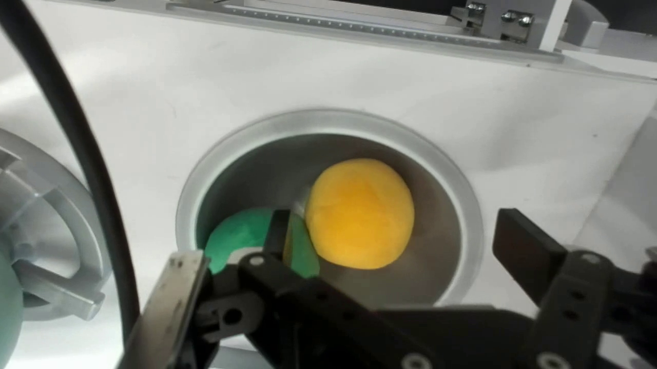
(1) What's the depth of the round sink @ (329, 120) in this frame?
A: 0.351 m
B: 0.736 m
C: 0.168 m
Solution: C
(2) What's the depth of the yellow plushie @ (362, 213) in this frame?
A: 0.190 m
B: 0.107 m
Solution: A
(3) What's the depth of the spot at (231, 124) in this frame?
A: 0.097 m
B: 0.054 m
C: 0.030 m
D: 0.176 m
Solution: D
(4) What's the depth of the green rounded toy @ (233, 232) in this frame?
A: 0.197 m
B: 0.356 m
Solution: A
(5) What's the depth of the spot at (600, 276) in this frame?
A: 0.053 m
B: 0.106 m
Solution: B
(6) What's the depth of the spot at (569, 344) in this frame?
A: 0.073 m
B: 0.016 m
C: 0.034 m
D: 0.008 m
Solution: A
